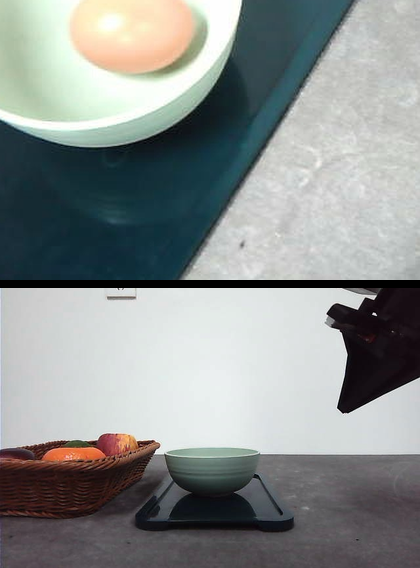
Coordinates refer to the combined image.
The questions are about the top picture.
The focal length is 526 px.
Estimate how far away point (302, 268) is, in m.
0.249
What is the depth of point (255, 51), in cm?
28.5
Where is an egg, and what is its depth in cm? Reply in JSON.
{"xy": [132, 27], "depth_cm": 24.6}
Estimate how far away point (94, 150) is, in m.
0.269
